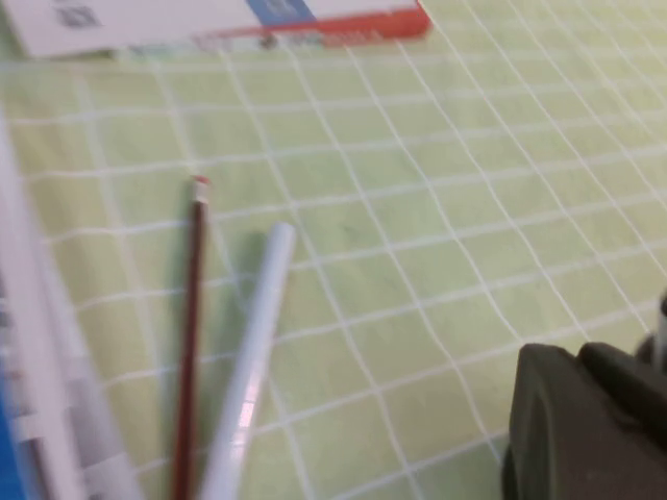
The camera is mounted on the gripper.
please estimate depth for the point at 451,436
The z-distance from the camera to the point at 451,436 is 0.303 m.

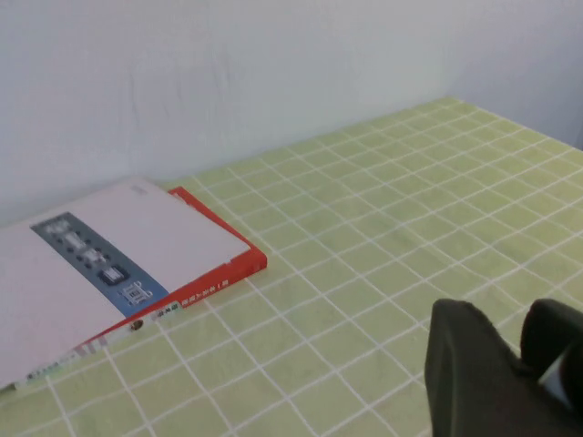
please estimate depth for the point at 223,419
The z-distance from the camera to the point at 223,419 is 0.406 m.

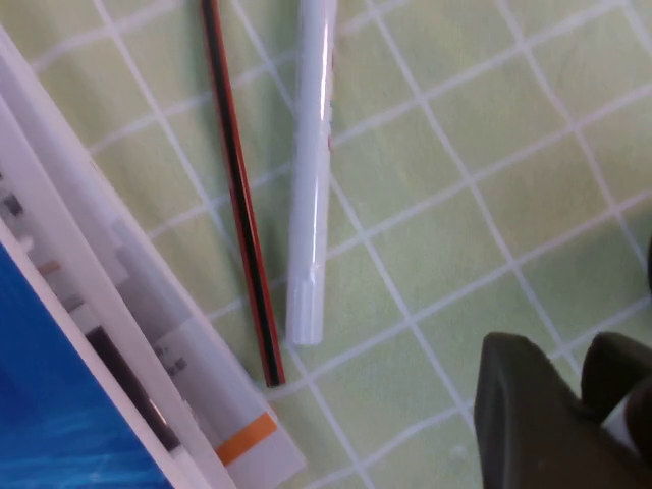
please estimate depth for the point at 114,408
The z-distance from the camera to the point at 114,408 is 0.195 m.

